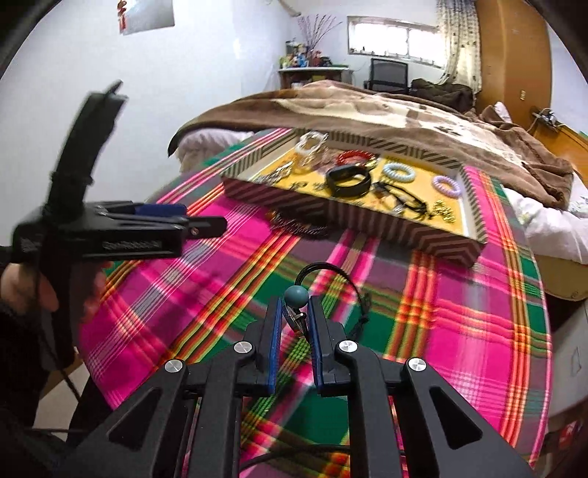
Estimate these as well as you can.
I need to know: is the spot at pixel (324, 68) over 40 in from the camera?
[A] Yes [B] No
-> [A] Yes
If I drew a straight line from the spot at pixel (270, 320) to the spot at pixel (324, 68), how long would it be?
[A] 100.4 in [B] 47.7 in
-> [A] 100.4 in
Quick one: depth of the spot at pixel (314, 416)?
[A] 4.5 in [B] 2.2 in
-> [A] 4.5 in
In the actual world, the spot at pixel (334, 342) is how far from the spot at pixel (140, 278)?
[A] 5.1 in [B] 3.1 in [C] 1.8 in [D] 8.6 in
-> [D] 8.6 in
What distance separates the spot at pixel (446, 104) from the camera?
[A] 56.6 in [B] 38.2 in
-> [A] 56.6 in
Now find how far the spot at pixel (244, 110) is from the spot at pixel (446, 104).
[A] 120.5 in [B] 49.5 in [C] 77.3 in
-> [C] 77.3 in
